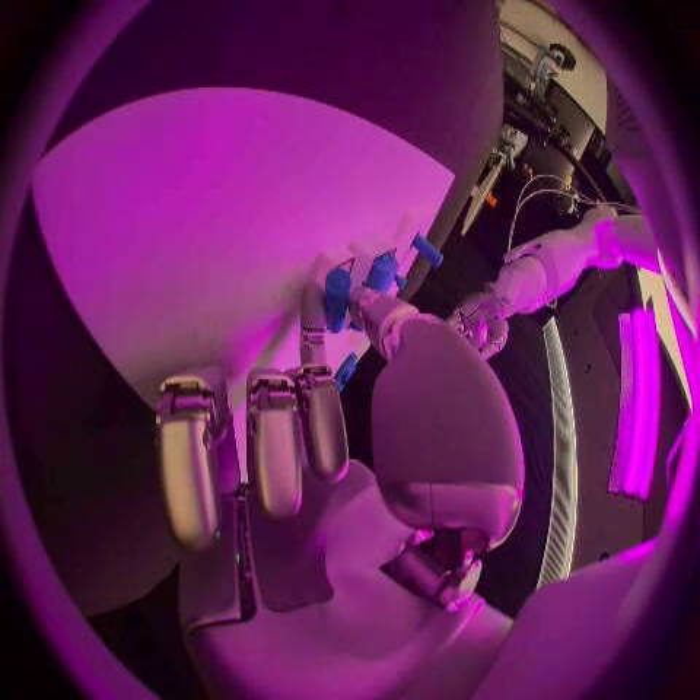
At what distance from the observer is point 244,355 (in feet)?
0.362

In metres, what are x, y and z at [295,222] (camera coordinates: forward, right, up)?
(0.085, -0.024, 0.048)

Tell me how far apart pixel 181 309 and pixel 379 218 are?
0.143m

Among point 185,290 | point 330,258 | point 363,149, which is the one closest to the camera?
point 185,290

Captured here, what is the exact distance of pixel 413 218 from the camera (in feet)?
0.658

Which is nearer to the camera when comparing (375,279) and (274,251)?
(274,251)

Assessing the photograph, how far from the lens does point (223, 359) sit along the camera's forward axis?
0.097 metres

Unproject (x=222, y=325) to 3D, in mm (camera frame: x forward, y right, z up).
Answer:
(84, -60, 9)

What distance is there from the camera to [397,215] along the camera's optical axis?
0.537 feet

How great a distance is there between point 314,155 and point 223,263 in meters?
0.053

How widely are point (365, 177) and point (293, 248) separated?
57 mm

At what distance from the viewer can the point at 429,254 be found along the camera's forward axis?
0.730 ft

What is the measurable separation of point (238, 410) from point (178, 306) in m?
0.097

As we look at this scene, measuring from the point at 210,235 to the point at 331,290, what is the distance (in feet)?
0.223

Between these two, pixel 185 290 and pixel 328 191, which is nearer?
pixel 185 290

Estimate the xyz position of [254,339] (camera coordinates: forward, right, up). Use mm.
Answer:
(111, -55, 5)

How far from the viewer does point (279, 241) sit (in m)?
0.084

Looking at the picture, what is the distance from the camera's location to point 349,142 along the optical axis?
0.250ft

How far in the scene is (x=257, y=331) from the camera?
10.9 cm

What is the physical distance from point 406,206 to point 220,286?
171 mm

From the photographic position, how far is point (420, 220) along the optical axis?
229mm

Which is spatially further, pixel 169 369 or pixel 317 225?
pixel 317 225

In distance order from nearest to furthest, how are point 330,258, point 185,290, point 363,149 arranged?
point 185,290 < point 363,149 < point 330,258
